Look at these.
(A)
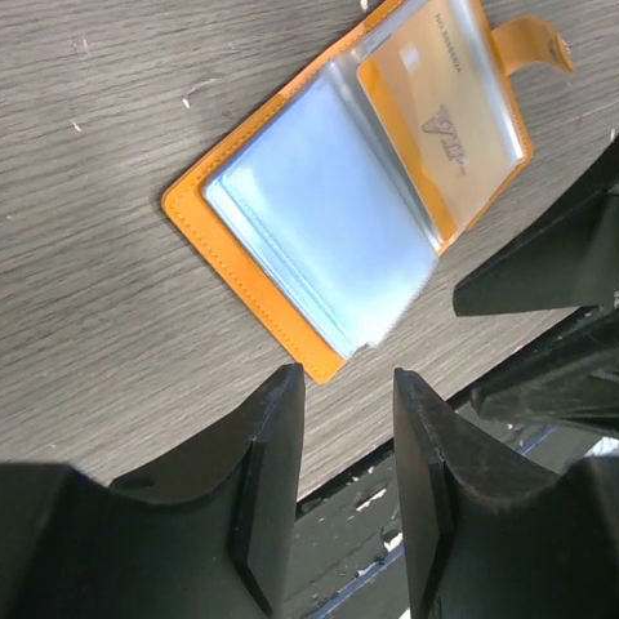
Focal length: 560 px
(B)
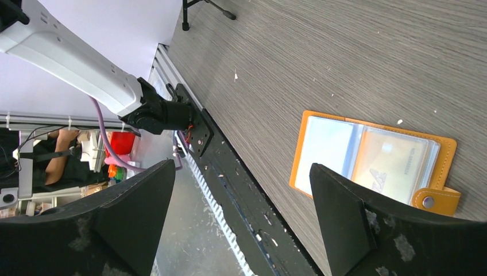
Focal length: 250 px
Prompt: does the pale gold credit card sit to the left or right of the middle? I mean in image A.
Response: right

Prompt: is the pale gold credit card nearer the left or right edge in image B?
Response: right

